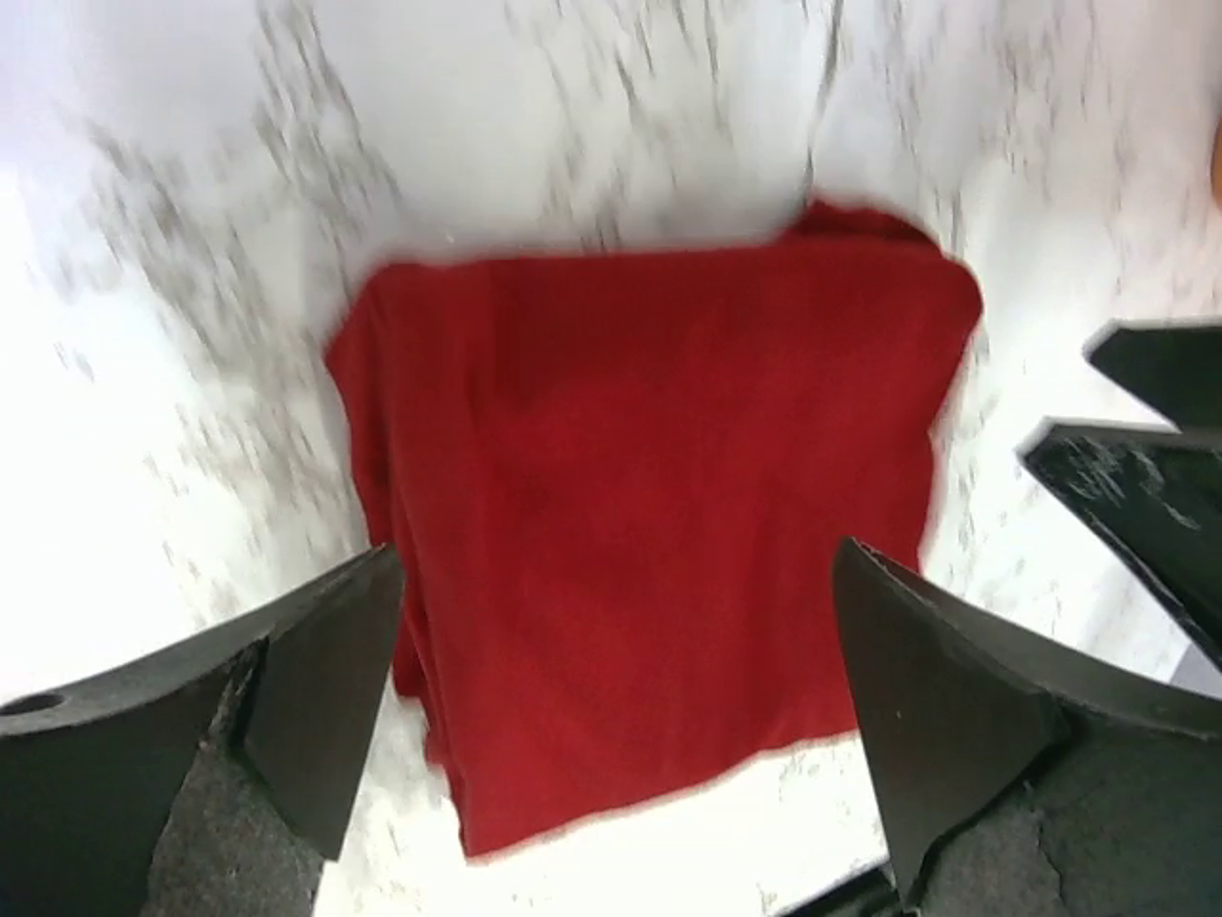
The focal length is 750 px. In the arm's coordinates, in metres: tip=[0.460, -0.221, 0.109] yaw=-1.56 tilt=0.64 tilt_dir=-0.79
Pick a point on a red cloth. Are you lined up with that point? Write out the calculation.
Red cloth: pixel (621, 453)
Going straight down, the gripper lands at: (510, 448)
Gap right in the picture ≈ 0.033 m
Gap up in the picture ≈ -0.010 m
Picture right, in the arm's axes = (cos(yaw), sin(yaw)) = (cos(-1.56), sin(-1.56)) = (0.011, -1.000)
Picture up, in the arm's axes = (-sin(yaw), cos(yaw)) = (1.000, 0.011)
Move = gap right * picture right + gap up * picture up = 0.033 * (0.011, -1.000) + (-0.010) * (1.000, 0.011) = (-0.010, -0.033) m
New position = tip + move = (0.460, -0.221) + (-0.010, -0.033) = (0.450, -0.254) m
Distance to move = sqrt((-0.010)^2 + (-0.033)^2) = 0.034 m
Lined up (within 0.02 m)? 0.034 >= 0.02, so no
